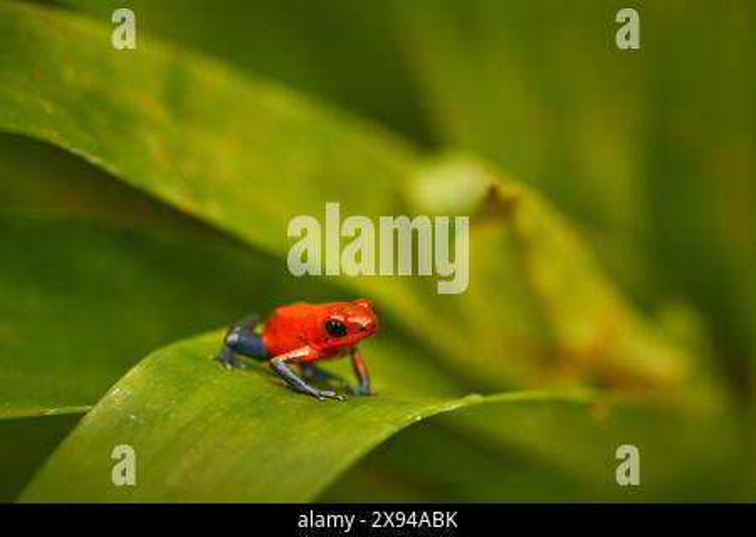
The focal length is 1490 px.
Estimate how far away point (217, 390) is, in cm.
18.3
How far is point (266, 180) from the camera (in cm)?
23.4
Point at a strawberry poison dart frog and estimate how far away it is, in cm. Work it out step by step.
Pixel: (306, 343)
Edge pixels: (224, 346), (373, 333)
Size in pixels = √((373 - 224)² + (346 - 333)²) = 150 px
Actual size ≈ 2.0 cm
Distance from the camera = focal length · actual size / size in pixels = 1490 · 2.0 / 150 = 19.9 cm
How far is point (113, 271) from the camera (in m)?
0.220
